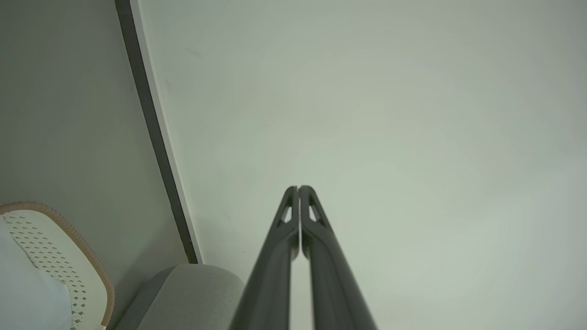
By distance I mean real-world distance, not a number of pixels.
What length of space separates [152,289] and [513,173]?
1.218m

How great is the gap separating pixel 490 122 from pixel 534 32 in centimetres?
24.8

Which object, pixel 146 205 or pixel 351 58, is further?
pixel 146 205

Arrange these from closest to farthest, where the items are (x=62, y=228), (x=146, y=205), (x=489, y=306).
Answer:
(x=62, y=228) < (x=146, y=205) < (x=489, y=306)

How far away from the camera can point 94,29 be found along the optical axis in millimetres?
507

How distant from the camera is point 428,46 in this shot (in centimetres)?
58.3

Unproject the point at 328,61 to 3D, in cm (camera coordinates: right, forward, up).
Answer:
(9.5, 61.4, 31.6)

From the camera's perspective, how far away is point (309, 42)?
595mm

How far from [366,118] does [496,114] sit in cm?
39.2

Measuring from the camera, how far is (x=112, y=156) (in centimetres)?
58.4

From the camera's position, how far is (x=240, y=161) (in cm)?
76.8

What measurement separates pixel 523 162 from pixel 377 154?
48.8cm

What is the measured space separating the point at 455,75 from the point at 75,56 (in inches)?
37.28

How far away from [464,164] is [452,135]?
0.123 m

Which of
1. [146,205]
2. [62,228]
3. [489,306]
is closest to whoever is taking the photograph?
[62,228]

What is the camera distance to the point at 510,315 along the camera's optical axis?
110.7 cm

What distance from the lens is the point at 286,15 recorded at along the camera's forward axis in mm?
566

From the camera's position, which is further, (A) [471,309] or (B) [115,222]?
(A) [471,309]

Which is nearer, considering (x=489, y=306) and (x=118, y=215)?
(x=118, y=215)

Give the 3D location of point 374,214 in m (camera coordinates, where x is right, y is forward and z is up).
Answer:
(0.310, 0.854, -0.149)

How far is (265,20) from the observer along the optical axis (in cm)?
57.3

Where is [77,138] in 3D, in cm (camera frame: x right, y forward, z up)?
(-48.9, 48.5, 8.4)

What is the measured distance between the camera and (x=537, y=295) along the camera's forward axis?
1026 mm
